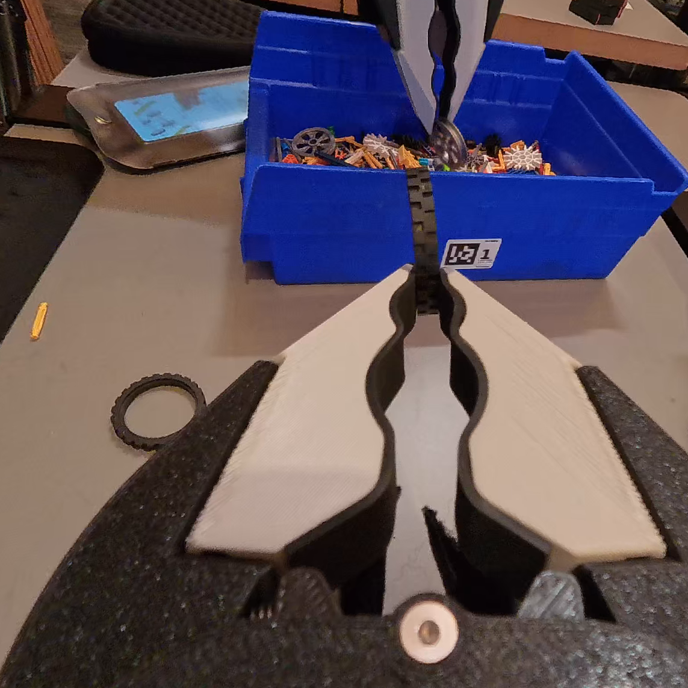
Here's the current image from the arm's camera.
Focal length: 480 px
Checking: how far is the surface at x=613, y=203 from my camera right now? It's roughly 29.2 cm from the lens.
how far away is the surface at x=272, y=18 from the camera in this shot That's 38.6 cm.
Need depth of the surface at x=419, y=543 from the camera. Roughly 24.5 cm from the viewpoint.
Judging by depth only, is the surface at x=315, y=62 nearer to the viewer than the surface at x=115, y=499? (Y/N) N.
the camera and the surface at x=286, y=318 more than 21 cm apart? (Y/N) Y.
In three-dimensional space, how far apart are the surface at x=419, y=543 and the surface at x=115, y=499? roughly 19.7 cm
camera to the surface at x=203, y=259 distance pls Approximately 36.2 cm.
